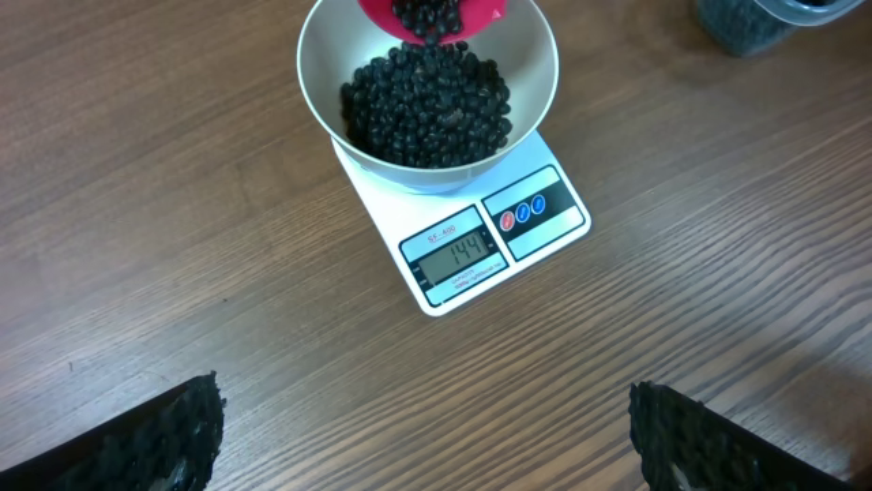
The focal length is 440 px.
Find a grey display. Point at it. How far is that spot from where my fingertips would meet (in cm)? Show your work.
Where the fingertips would meet: at (433, 403), depth ≈ 9.5 cm
Grey display: at (465, 251), depth ≈ 33.3 cm
Forward = object depth − fingertip depth = 33.3 − 9.5 = 23.8 cm
Right of the fingertips ≈ 2.1 cm
Down from the fingertips ≈ -3.0 cm
Straight-line distance = √(forward² + right² + down²) = √(23.8² + 2.1² + (-3.0)²) = 24.1 cm
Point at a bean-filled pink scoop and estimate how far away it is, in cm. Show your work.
Position in the image: (410, 19)
Opposite edges: (374, 21), (491, 21)
Apparent size = 491 − 374 = 117 px
Actual size ≈ 6.6 cm
Distance from the camera = focal length × actual size ÷ apparent size = 440 × 6.6 ÷ 117 = 24.8 cm
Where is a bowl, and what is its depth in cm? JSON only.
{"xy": [344, 40], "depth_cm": 31.7}
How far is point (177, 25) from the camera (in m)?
0.40
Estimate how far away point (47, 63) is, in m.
0.38
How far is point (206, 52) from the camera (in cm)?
39.1
